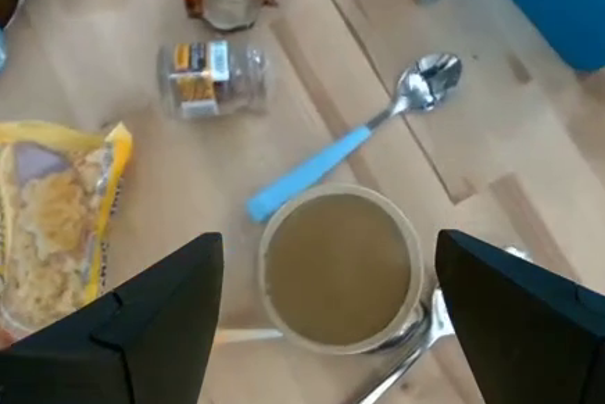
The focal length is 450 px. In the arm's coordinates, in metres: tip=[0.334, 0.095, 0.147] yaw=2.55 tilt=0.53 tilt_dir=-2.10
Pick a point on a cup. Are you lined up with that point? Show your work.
Cup: pixel (340, 267)
Spot straight below the gripper: (334, 256)
Offset right in the image ≈ 0.002 m
Offset up in the image ≈ -0.005 m
Image right, in the arm's axes = (cos(yaw), sin(yaw)) = (cos(2.55), sin(2.55)) = (-0.830, 0.558)
Image up, in the arm's axes = (-sin(yaw), cos(yaw)) = (-0.558, -0.830)
Move = offset right × image right + offset up × image up = 0.002 × (-0.830, 0.558) + (-0.005) × (-0.558, -0.830) = (0.001, 0.005) m
Goal = tip + move = (0.334, 0.095) + (0.001, 0.005) = (0.335, 0.100) m
Distance to move = √(0.001² + 0.005²) = 0.005 m
Lined up (within 0.02 m)? 0.005 < 0.02, so yes
